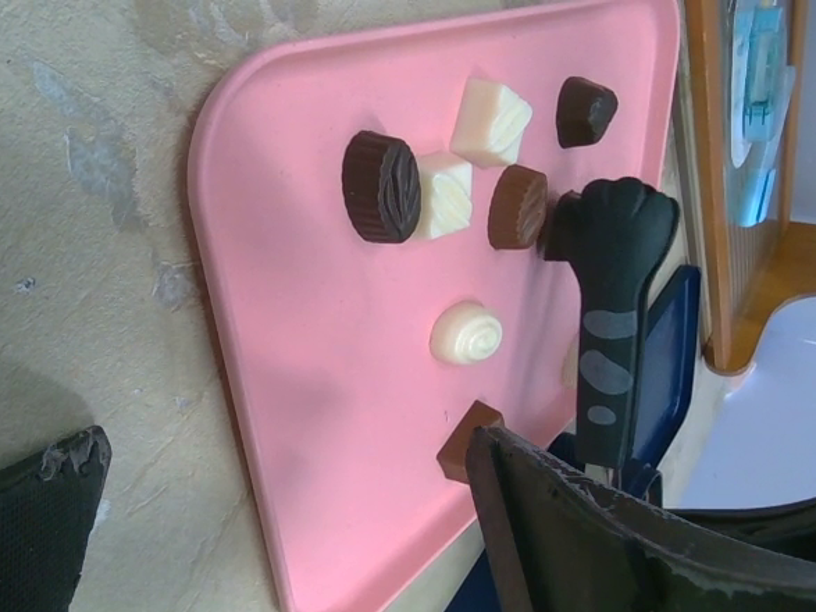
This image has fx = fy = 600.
Q: Tell me the along-axis distance from the gripper's tips to the pink tray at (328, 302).
A) 2.4 inches
B) 1.6 inches
A: A) 2.4 inches
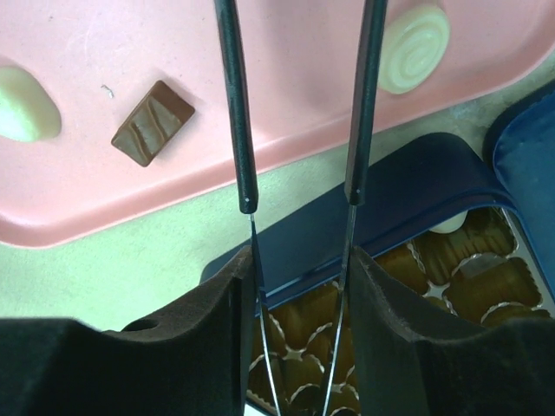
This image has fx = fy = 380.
Q: Tell me the along-axis distance from the gripper's tips to the chocolate at (162, 112).
A) 7.9 inches
B) 4.1 inches
C) 2.1 inches
A: C) 2.1 inches
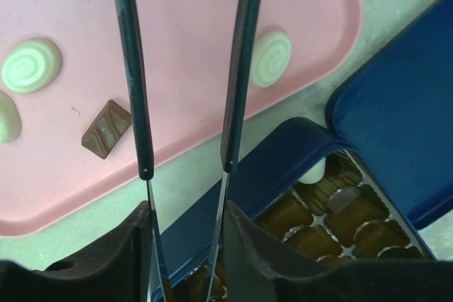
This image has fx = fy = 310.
Q: Tell me the along-axis distance from the gripper's tips to the brown bar at (111, 124).
A) 2.7 inches
B) 5.3 inches
C) 1.4 inches
A: A) 2.7 inches
